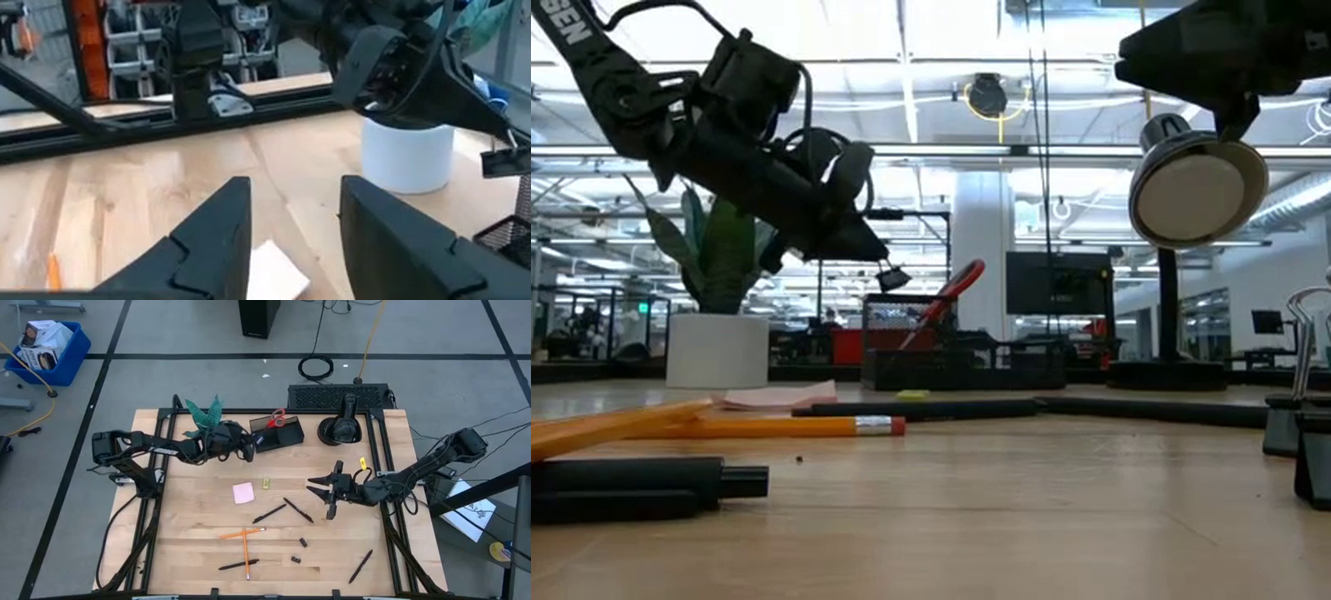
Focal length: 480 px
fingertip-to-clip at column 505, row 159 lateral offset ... right by 189 mm
